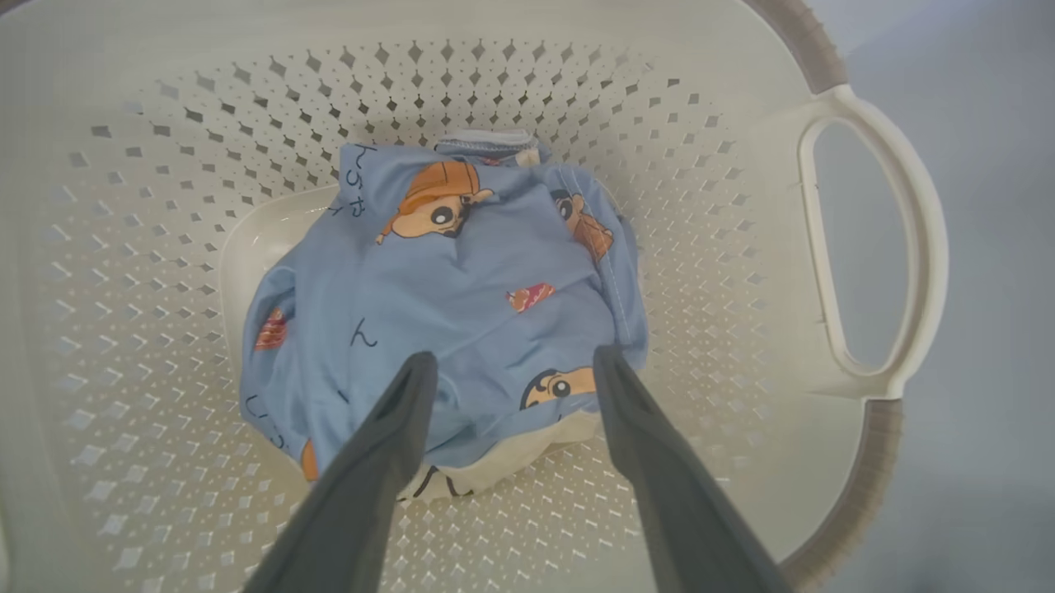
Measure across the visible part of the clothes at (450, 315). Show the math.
Actual size ≈ 16.5 cm
Opposite edges: (242, 340), (639, 294)
Apparent size = √((639 - 242)² + (340 - 294)²) = 400 px
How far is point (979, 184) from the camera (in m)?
0.34
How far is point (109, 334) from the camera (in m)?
0.13
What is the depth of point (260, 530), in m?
0.16
